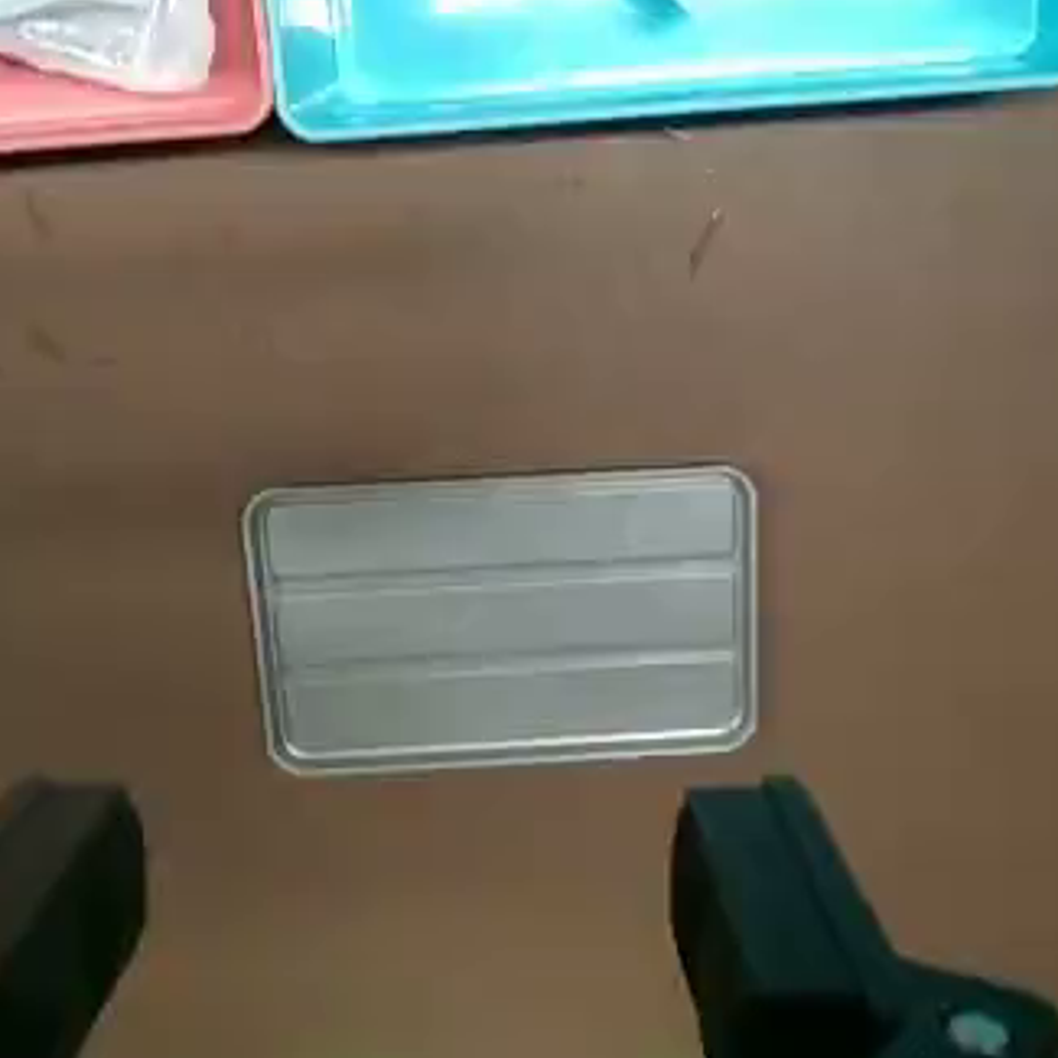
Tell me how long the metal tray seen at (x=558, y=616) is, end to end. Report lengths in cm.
About 23.6 centimetres, I think.
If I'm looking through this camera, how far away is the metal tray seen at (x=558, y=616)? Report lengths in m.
It's 0.600 metres away.
